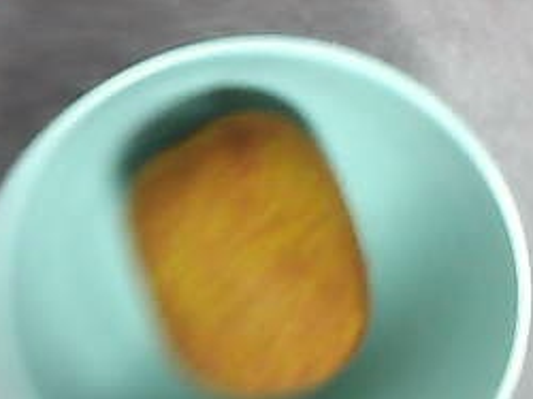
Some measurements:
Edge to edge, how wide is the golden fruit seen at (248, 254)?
~5.2 centimetres
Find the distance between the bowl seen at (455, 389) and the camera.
~23.5 centimetres
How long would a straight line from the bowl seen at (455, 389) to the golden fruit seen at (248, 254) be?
~6.1 centimetres
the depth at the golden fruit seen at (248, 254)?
~22.5 centimetres
